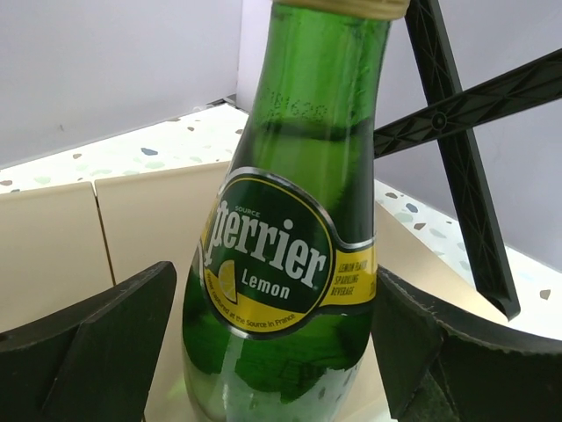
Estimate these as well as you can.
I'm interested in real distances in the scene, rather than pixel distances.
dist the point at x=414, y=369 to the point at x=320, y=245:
5 centimetres
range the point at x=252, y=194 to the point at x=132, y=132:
38 centimetres
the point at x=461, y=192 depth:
27 centimetres
